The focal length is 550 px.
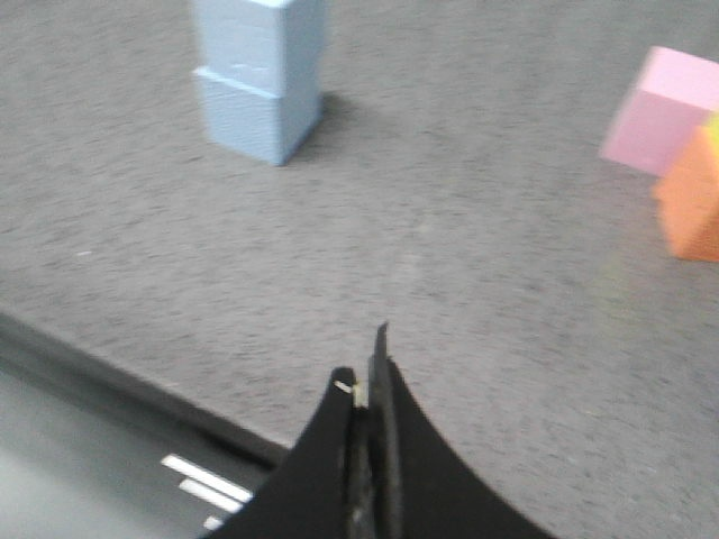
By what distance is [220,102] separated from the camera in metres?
0.374

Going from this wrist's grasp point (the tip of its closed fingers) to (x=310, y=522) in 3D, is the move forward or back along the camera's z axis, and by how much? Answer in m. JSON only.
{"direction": "back", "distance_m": 0.052}

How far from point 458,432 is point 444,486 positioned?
227 mm

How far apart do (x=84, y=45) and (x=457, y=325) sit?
39.0cm

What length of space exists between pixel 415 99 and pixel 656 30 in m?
0.264

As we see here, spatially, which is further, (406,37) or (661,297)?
(406,37)

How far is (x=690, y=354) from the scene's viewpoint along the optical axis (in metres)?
0.320

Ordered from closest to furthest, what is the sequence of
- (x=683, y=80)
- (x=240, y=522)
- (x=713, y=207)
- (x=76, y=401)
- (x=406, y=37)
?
1. (x=240, y=522)
2. (x=76, y=401)
3. (x=713, y=207)
4. (x=683, y=80)
5. (x=406, y=37)

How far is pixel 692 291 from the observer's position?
1.140ft

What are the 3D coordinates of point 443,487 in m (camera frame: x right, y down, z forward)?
(0.011, 0.030, 0.071)

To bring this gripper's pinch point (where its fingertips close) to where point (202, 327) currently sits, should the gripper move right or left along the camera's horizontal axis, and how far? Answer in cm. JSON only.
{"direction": "left", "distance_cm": 9.0}

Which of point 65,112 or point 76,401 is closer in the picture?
point 76,401

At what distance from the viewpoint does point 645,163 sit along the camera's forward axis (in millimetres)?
406

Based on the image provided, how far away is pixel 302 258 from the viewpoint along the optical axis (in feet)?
1.144

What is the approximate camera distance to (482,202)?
38.5 cm

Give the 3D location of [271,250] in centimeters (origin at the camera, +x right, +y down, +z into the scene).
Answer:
(-5.4, -0.4, 35.1)

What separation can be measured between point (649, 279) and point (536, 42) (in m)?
0.262

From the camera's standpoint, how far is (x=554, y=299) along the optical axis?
0.339 m

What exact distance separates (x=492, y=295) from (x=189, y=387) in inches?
7.21

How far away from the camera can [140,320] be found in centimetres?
31.7

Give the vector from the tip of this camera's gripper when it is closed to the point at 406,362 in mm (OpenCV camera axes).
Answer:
(25, 27, 192)

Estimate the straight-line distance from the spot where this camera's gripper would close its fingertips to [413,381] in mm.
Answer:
191

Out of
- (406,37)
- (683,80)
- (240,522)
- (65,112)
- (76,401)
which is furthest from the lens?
(406,37)

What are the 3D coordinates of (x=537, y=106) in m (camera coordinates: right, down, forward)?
(0.148, -0.122, 0.453)

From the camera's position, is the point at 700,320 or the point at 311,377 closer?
the point at 311,377

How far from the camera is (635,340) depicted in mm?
324

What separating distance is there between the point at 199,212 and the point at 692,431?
0.314 metres
